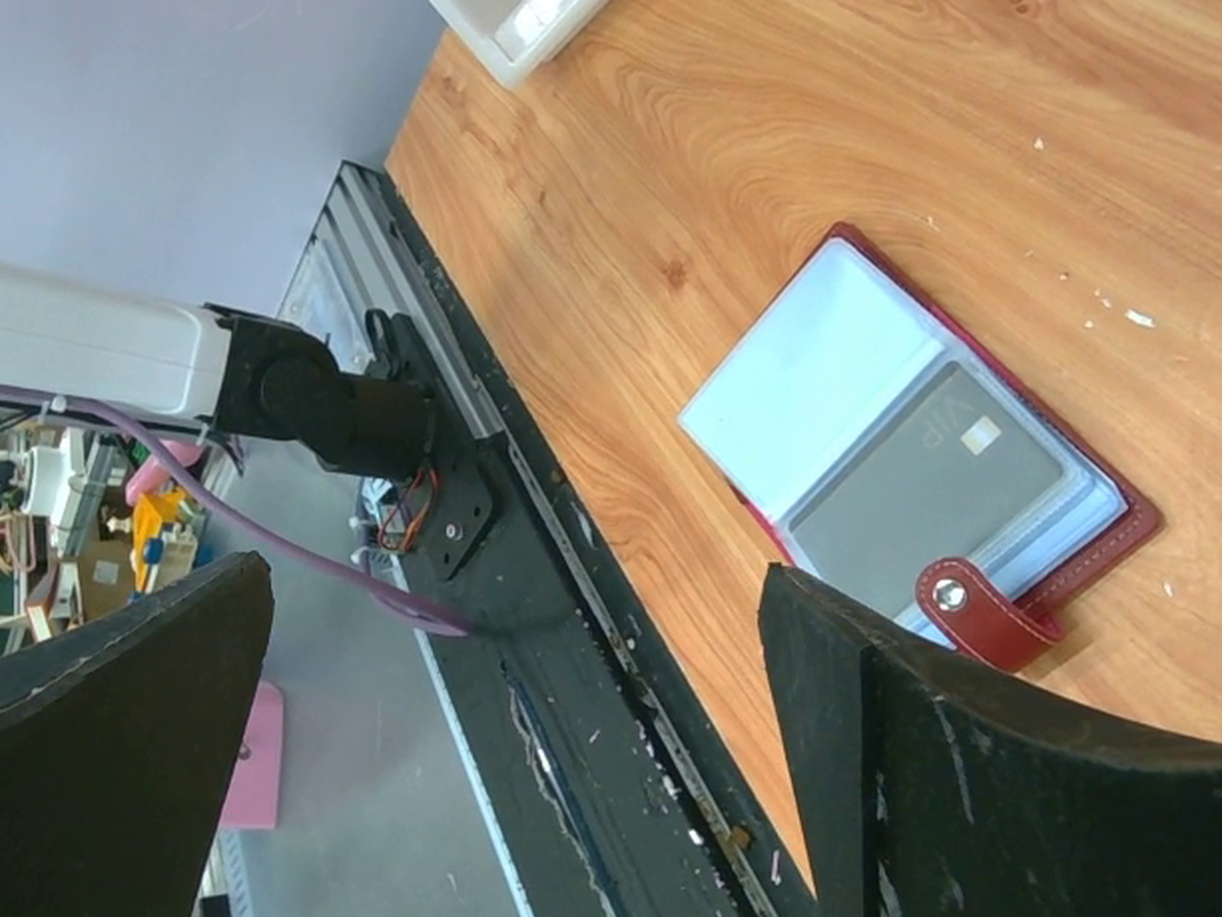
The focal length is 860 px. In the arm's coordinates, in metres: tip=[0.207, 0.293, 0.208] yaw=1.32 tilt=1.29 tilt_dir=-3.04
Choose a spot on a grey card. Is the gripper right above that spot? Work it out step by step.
Grey card: at (949, 473)
Where the gripper would land: (961, 619)
Error right in the image ≈ -0.006 m
Error up in the image ≈ 0.048 m
Image right, in the arm's axes = (cos(yaw), sin(yaw)) = (cos(1.32), sin(1.32)) = (0.248, 0.969)
Image up, in the arm's axes = (-sin(yaw), cos(yaw)) = (-0.969, 0.248)
Move = error right × image right + error up × image up = -0.006 × (0.248, 0.969) + 0.048 × (-0.969, 0.248) = (-0.048, 0.006) m
Goal = tip + move = (0.207, 0.293) + (-0.048, 0.006) = (0.159, 0.299) m
Distance to move = √((-0.048)² + 0.006²) = 0.048 m
Lined up (within 0.02 m)? 0.048 ≥ 0.02, so no
